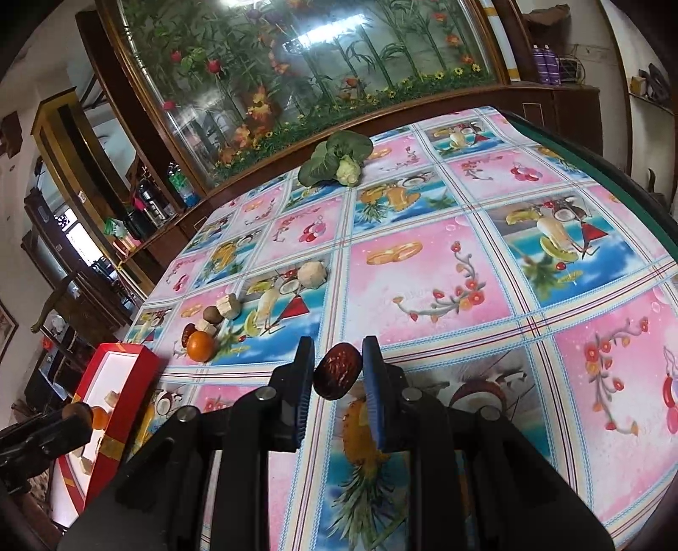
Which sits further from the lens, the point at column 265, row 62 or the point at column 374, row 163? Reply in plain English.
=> In terms of distance to the camera, between the point at column 374, row 163 and the point at column 265, row 62 the larger belongs to the point at column 265, row 62.
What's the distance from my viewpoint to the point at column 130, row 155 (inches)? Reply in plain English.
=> The distance between the lens and the point at column 130, row 155 is 126.8 in.
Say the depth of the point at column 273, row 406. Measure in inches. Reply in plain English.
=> From the look of it, the point at column 273, row 406 is 2.9 in from the camera.
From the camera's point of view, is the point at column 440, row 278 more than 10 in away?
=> nope
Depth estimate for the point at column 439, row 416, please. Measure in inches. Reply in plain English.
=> The point at column 439, row 416 appears at a camera distance of 2.6 in.
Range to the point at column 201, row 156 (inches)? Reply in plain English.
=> Along the camera's viewing axis, the point at column 201, row 156 is 50.9 in out.
